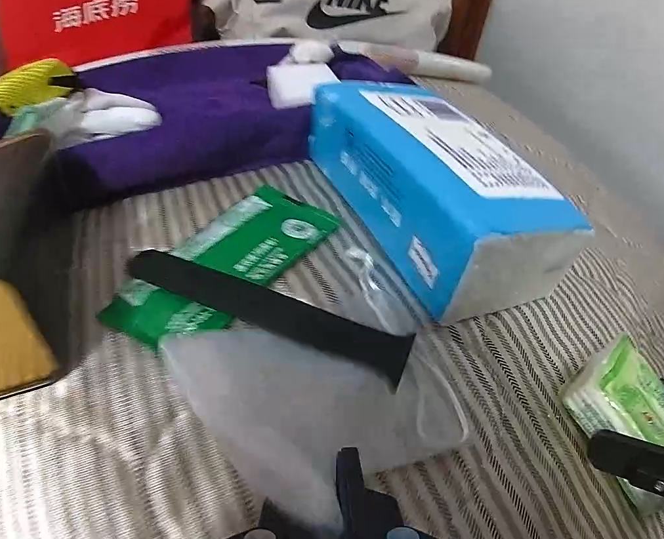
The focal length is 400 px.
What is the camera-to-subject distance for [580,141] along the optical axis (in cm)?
54.2

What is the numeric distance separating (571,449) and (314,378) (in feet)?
0.399

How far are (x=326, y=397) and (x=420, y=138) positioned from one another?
12.8 cm

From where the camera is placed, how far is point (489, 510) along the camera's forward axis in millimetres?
122

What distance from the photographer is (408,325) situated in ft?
0.583

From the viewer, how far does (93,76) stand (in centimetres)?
31.0

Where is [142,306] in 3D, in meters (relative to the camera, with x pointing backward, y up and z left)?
(-0.159, -0.013, 0.081)

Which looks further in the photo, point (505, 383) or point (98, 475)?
point (505, 383)

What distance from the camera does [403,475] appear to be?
0.128 m

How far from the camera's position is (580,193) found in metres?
0.348

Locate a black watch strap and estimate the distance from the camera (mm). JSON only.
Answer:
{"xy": [266, 311], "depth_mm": 163}

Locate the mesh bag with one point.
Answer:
(287,387)

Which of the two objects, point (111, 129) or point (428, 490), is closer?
point (428, 490)

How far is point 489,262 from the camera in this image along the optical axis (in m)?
0.150

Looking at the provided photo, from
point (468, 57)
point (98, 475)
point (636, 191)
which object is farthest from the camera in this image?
point (468, 57)

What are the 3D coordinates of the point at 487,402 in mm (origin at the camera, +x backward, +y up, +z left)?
(-156, -55, -67)

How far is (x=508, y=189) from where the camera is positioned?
0.167m

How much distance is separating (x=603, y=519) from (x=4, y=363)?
25.6 cm

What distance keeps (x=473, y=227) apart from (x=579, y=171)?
0.366 metres
